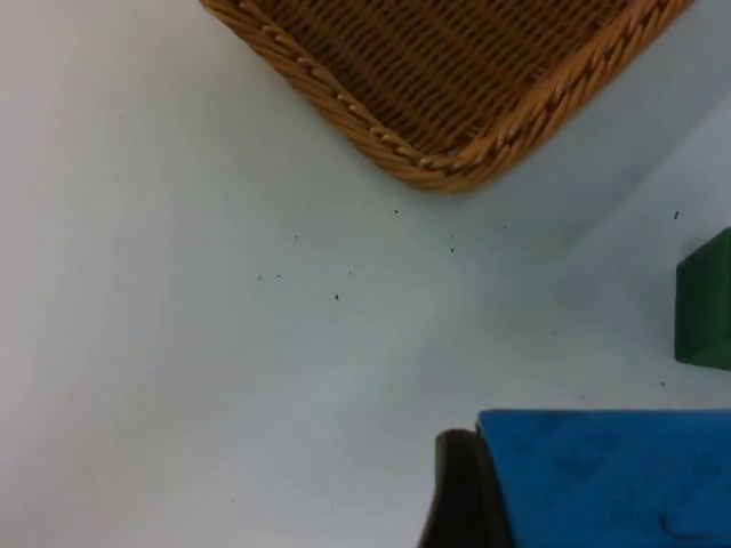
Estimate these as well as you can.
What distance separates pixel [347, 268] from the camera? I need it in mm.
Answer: 337 millimeters.
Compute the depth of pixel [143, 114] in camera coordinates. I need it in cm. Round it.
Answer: 36 centimeters.
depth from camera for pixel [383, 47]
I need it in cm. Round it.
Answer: 37 centimeters.
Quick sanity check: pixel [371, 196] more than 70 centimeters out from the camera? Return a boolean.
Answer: False
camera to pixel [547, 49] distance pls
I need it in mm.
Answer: 365 millimeters.
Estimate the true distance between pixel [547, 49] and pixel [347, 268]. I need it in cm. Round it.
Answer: 16 centimeters.
